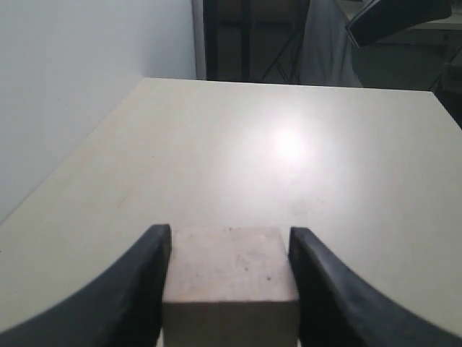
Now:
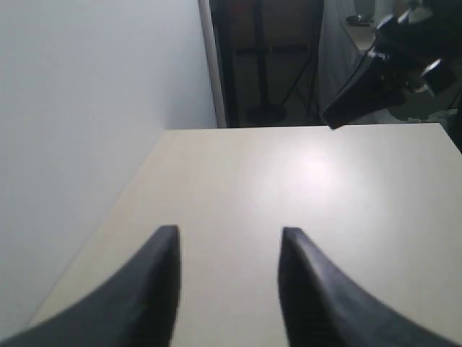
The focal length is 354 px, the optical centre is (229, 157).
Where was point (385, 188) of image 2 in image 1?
[376, 149]
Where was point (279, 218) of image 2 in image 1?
[264, 172]
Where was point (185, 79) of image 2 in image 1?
[167, 27]
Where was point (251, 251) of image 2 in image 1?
[233, 203]
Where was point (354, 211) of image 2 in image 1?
[344, 169]
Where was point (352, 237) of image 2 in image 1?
[342, 194]
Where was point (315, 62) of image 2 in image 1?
[299, 37]
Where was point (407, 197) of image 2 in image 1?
[399, 159]
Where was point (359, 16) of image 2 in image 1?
out of view
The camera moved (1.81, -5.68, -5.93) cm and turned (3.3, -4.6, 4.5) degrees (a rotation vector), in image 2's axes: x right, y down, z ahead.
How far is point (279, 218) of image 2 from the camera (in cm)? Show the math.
Same point in image 1: (264, 172)
Lens distortion: small
With the camera's turn undone = (264, 172) rotated by (-3.3, 4.6, -4.5) degrees = (295, 189)
Disparity in y = 189 - 218 = -29 px
Pixels from centre = 189 - 157 = 32 px
Depth = (focal length × move down - pixels from centre × move ahead) / disparity = (354 × (-5.68) - 32 × (-5.93)) / (-29) = (-2010.72 - (-189.76)) / (-29) = -1820.96 / (-29) = 62.8 cm
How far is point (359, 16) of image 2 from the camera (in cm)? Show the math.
Same point in image 1: out of view, so can't triangulate
Depth ≈ 196.4 cm
